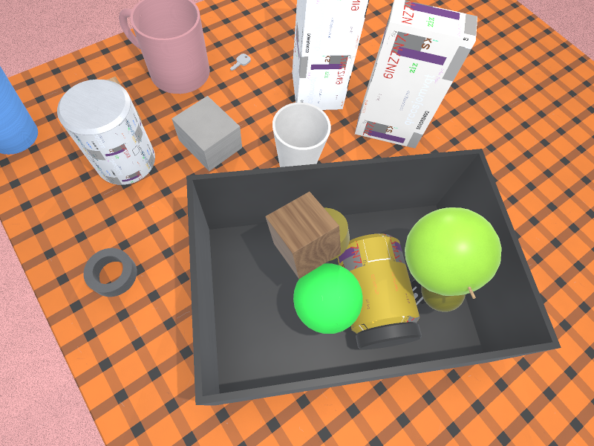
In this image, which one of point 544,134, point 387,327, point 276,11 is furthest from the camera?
point 276,11

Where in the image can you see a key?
[241,61]

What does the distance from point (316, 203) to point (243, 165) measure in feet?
0.646

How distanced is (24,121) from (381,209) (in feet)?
1.491

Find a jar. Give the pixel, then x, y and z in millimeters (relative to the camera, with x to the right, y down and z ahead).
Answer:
(382, 292), at (83, 68, 393)

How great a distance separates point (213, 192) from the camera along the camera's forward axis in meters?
0.407

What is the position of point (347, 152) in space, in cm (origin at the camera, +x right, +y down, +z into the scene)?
(6.9, -9.6, 54.8)

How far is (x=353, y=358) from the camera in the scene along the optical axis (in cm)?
43.4

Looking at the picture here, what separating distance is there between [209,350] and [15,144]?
0.371 meters

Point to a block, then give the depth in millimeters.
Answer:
(208, 132), 493 millimeters

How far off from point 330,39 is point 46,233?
1.321 feet

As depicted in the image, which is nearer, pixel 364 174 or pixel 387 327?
pixel 387 327

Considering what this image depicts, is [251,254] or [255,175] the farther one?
[251,254]

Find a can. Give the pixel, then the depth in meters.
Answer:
(107, 130), 0.413 meters

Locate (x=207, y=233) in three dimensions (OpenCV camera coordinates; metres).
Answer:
(-0.103, 0.012, 0.461)

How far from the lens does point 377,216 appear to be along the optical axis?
50.7cm

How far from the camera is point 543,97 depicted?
613 millimetres

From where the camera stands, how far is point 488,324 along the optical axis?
1.406 ft

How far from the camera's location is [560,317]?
470mm

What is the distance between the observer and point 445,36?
1.301ft

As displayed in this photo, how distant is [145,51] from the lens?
51.6 centimetres
